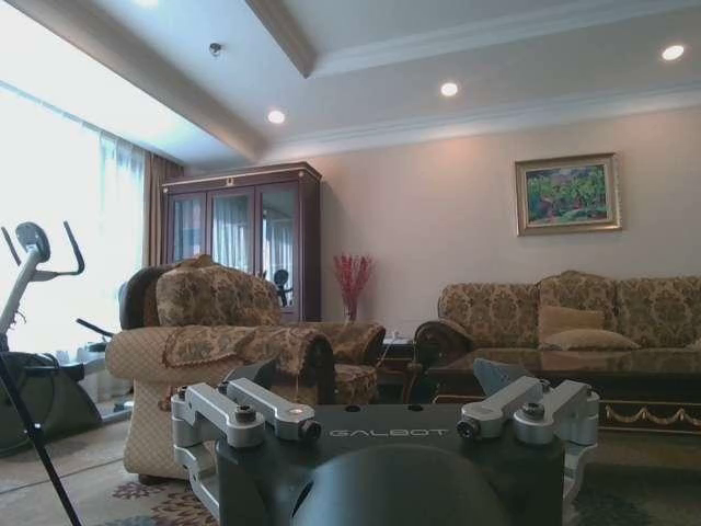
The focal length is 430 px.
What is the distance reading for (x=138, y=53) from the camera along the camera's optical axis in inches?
108.41

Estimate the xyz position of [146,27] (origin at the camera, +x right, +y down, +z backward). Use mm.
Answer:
(-1230, -1439, -2547)

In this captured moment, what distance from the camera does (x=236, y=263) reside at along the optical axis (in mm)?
3689

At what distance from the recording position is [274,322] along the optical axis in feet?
7.315

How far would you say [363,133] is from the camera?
390.6 cm

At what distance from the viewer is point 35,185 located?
3.074m

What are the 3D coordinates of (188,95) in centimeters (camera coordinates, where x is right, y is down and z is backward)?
(-123.6, -131.1, -324.1)

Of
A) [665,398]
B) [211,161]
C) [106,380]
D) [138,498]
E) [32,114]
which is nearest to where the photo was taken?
[665,398]

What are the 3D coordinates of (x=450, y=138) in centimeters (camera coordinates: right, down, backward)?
(84.8, -112.2, -370.0)

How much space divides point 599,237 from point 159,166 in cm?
387.1

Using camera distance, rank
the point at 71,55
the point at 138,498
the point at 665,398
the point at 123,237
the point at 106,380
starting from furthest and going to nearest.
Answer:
the point at 123,237, the point at 106,380, the point at 71,55, the point at 138,498, the point at 665,398

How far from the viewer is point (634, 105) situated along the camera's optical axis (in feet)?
10.823

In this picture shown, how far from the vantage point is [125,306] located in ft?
5.505

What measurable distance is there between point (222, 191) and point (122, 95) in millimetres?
1098

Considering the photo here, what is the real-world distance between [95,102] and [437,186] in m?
2.682

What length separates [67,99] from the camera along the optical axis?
3.006 meters

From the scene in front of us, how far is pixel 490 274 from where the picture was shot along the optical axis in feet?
11.452

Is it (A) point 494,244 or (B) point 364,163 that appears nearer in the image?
(A) point 494,244

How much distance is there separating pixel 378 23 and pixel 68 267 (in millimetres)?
2839

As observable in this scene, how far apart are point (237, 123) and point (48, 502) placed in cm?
306.9

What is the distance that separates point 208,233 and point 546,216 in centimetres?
283.9

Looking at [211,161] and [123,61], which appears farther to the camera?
[211,161]

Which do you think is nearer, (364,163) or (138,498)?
(138,498)
